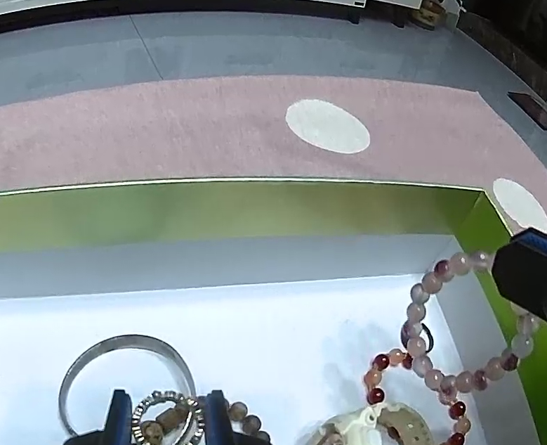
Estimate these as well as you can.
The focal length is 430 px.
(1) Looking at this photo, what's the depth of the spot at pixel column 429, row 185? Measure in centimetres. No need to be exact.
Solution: 20
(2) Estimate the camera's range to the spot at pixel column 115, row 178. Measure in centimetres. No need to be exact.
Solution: 26
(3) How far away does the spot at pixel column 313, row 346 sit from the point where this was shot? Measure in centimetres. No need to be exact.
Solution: 21
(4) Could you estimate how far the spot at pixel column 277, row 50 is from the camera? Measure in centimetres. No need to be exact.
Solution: 148
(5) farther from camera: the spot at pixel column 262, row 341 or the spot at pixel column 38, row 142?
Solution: spot at pixel column 38, row 142
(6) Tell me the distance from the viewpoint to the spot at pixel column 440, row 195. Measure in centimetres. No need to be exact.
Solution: 20
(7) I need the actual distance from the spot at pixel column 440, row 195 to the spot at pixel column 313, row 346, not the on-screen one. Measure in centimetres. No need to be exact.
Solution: 10
